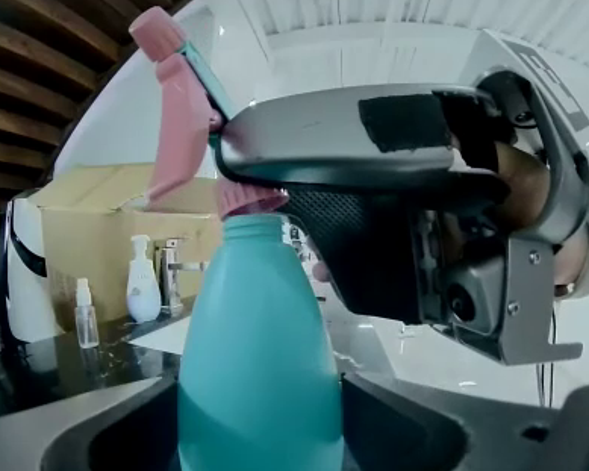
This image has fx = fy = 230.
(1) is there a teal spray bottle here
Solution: yes
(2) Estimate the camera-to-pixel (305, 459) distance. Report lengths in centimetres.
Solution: 5.4 cm
